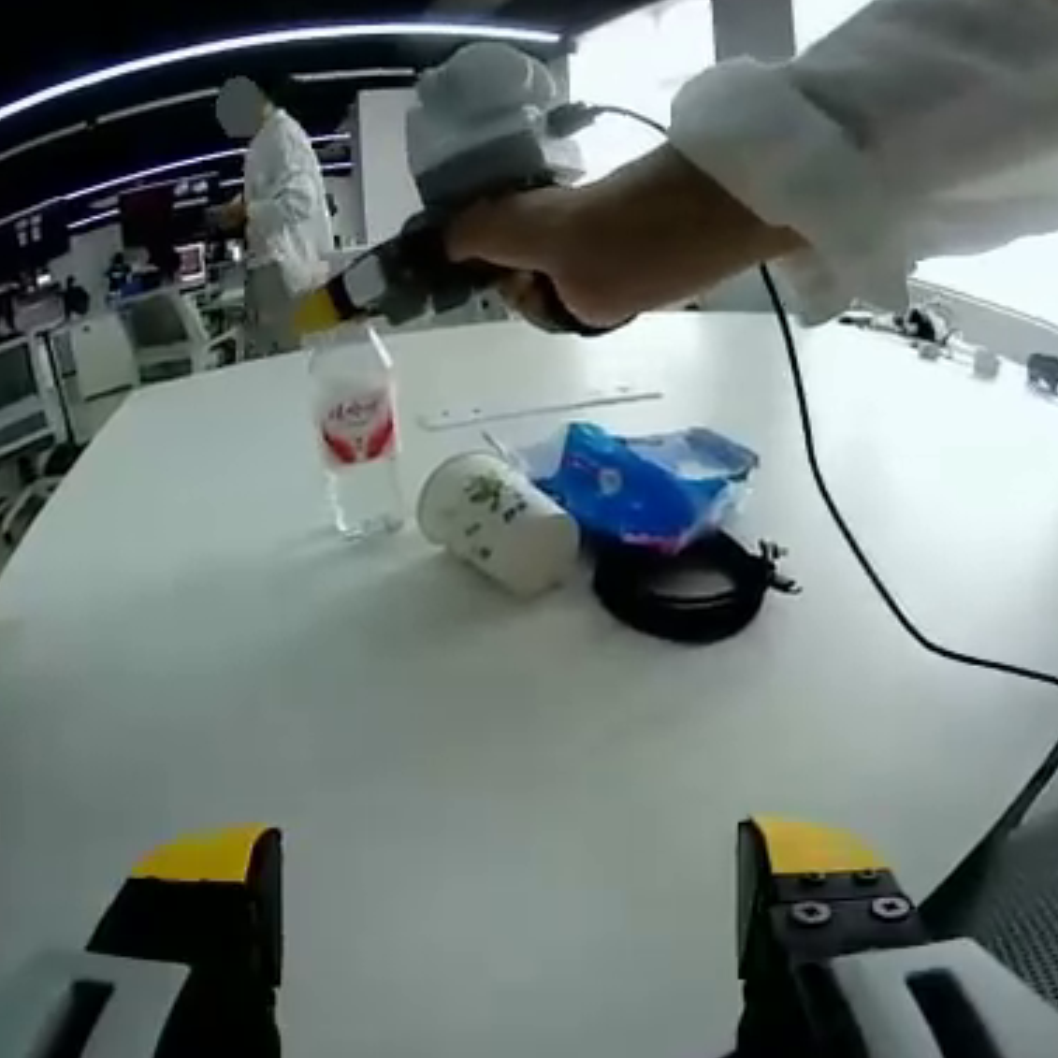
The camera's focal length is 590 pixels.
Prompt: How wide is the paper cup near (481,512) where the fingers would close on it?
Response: around 5.6 centimeters

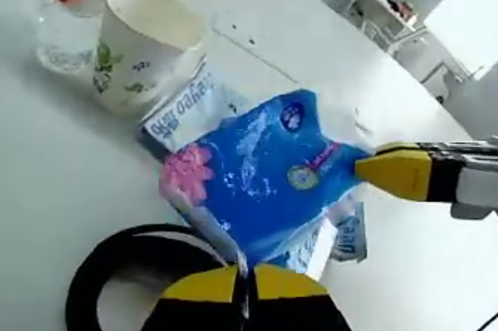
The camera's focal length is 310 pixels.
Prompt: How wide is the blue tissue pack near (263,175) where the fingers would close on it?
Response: around 7.0 centimeters

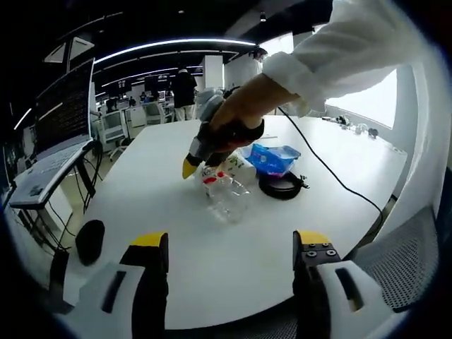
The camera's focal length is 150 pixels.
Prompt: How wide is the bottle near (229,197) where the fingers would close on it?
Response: around 9.6 centimeters

